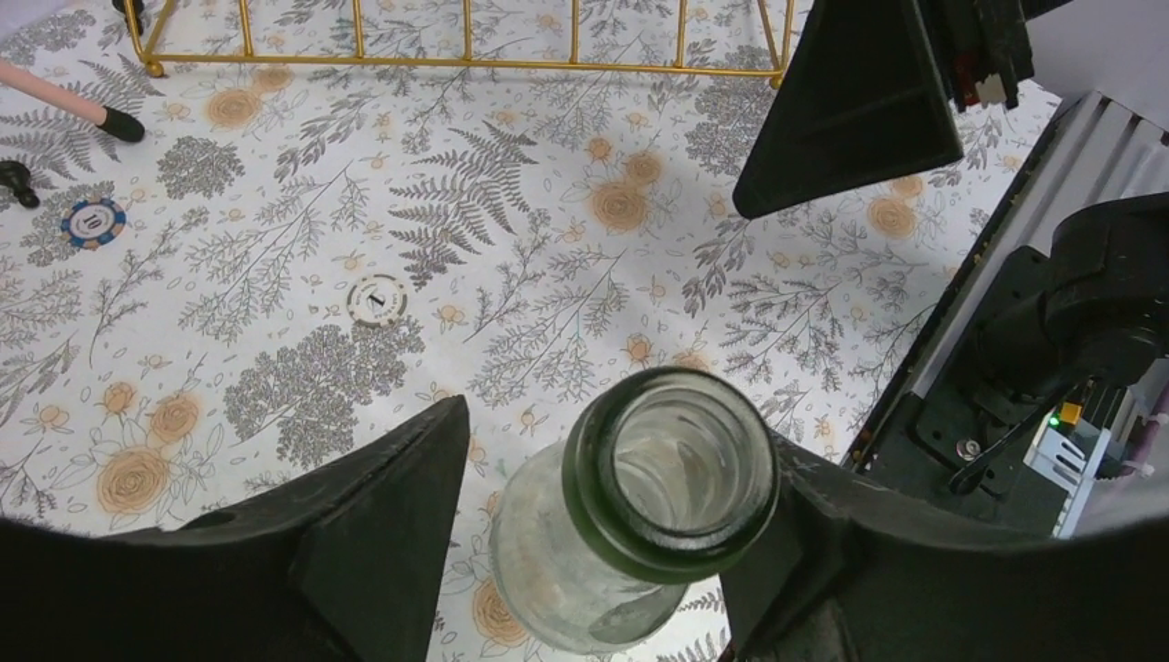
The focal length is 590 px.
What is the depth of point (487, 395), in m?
0.390
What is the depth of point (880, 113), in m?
0.190
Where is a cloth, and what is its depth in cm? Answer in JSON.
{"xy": [521, 189], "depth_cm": 45.4}
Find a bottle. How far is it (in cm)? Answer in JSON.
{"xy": [619, 555], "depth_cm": 8.5}
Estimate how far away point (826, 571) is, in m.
0.069
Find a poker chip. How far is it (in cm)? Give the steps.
Position in the image: (95, 221)
Edges: (75, 245), (112, 200)
Apparent size = sqrt((112 - 75)^2 + (245 - 200)^2) = 58 px
Real size ≈ 3.9 cm
Distance from the camera = focal length * real size / apparent size = 590 * 3.9 / 58 = 39.7 cm
